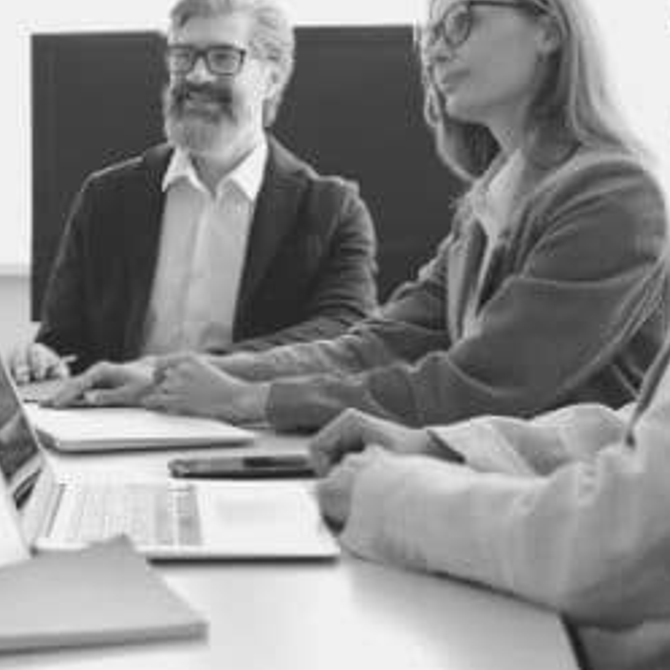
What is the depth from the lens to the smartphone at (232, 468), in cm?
196.7
